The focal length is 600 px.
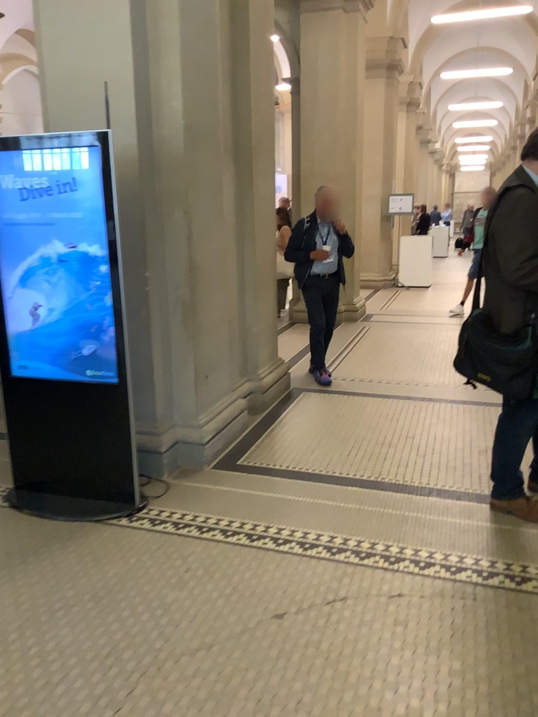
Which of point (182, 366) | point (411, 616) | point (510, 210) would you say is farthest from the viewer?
point (182, 366)

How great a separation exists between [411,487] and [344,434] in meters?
0.88

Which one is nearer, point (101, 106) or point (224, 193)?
point (101, 106)

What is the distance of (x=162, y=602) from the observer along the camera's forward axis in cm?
230

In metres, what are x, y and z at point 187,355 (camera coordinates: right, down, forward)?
(-0.48, 0.00, 3.46)

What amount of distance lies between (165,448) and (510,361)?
6.25 feet

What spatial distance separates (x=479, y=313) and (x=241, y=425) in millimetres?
1925

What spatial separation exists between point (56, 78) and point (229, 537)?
2.51 meters

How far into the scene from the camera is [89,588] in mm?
2387

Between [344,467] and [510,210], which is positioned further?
[344,467]

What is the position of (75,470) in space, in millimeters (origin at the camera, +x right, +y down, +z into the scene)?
(-1003, 589, 3068)

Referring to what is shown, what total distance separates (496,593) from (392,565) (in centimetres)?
41

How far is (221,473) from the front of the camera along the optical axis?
11.3ft

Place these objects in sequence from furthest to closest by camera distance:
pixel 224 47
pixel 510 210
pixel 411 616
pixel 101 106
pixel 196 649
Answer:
pixel 224 47, pixel 101 106, pixel 510 210, pixel 411 616, pixel 196 649

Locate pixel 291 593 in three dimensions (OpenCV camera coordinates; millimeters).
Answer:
(84, 933, 2338)

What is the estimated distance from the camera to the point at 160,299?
3.35 meters

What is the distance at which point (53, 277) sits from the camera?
2906 mm

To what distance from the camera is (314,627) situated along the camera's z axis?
214 cm

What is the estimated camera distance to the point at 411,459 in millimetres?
3582

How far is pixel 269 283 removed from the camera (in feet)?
15.7

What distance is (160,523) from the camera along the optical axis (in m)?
2.88

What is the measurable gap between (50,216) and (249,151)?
1876mm

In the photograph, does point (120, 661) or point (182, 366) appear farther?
point (182, 366)
